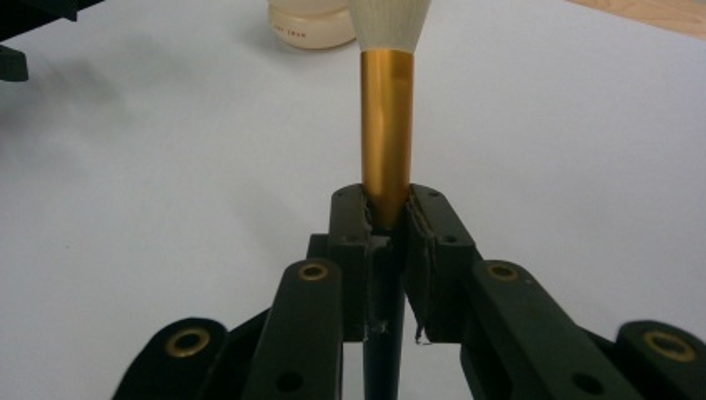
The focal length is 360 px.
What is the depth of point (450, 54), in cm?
30.6
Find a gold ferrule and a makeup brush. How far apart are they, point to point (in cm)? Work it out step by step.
Gold ferrule: at (385, 64), depth: about 8.6 cm
Makeup brush: at (388, 20), depth: about 8.3 cm
Gap across the image: about 0.9 cm
Depth gap = 8.6 - 8.3 = 0.3 cm
Straight-line distance = sqrt(gap across the image^2 + depth gap^2) = sqrt(0.9^2 + 0.3^2) = 0.9 cm
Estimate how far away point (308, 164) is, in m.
0.25
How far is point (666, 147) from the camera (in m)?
0.23
